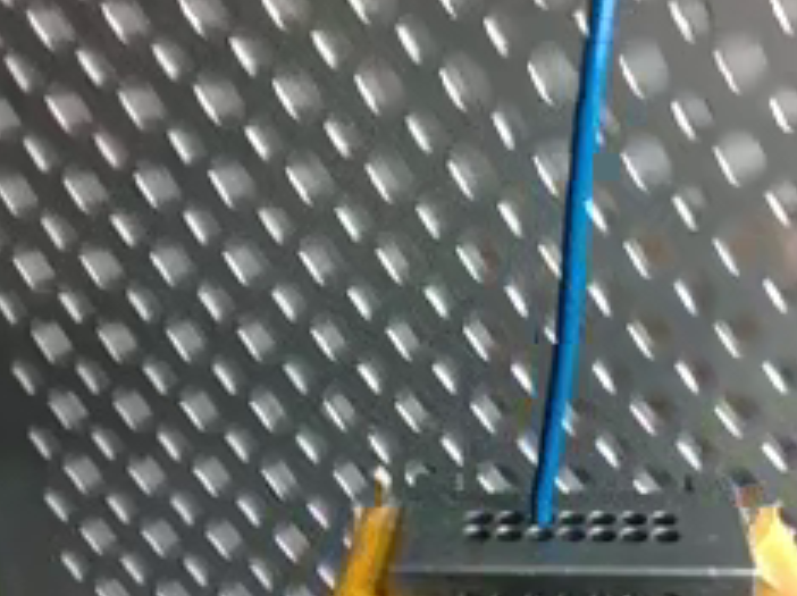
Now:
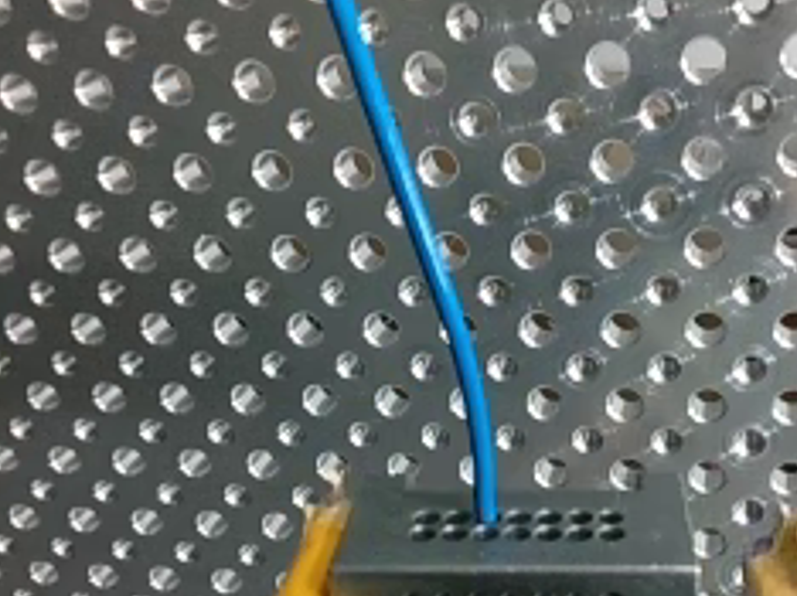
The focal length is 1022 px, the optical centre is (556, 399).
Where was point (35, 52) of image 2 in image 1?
[423, 217]
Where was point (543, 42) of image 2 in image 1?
out of view
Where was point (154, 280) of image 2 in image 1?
[507, 438]
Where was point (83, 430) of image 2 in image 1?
hidden
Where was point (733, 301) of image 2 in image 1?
out of view
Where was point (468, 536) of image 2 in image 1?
on the gripper
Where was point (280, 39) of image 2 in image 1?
[683, 207]
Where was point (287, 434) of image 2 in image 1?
hidden
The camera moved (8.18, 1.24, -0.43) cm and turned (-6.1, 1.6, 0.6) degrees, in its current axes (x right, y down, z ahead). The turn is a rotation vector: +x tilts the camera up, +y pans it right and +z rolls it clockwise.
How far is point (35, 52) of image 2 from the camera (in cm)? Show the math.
Match in image 1: (423, 217)
Lens distortion: small
Without the rotation = (423, 217) rotated by (6.1, -1.6, -0.6) degrees = (388, 103)
Shift in x = 388 - 35 = 353 px
Pixels from centre = 388 - 556 = -168 px
Depth = (focal length × move right - pixels from centre × move ahead) / shift = (1022 × 8.18 - (-168) × (-0.43)) / 353 = (8359.96 - 72.24) / 353 = 8287.72 / 353 = 23.5 cm
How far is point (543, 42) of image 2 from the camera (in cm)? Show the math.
Match in image 1: out of view, so can't triangulate
Estimated depth ≈ 21.6 cm
